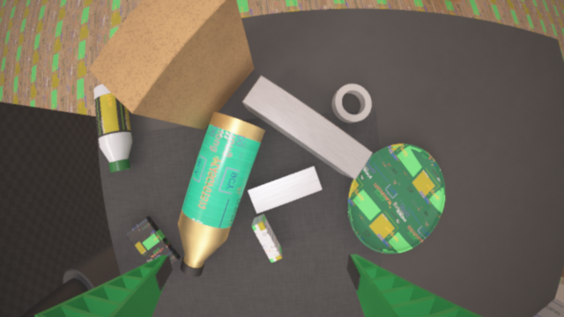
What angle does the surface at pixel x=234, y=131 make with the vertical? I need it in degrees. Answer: 82 degrees.
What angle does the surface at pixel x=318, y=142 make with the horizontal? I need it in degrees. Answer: 0 degrees.
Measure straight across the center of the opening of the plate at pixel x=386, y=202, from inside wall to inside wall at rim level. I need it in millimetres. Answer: 151 millimeters.
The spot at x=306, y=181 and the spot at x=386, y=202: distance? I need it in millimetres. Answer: 119 millimeters.
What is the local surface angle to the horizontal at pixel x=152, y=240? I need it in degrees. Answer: 0 degrees.
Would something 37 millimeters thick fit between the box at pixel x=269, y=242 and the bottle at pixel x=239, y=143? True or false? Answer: False.
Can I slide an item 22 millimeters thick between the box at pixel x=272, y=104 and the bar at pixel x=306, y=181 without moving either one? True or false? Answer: False.
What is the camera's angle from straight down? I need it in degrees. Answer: 3 degrees.
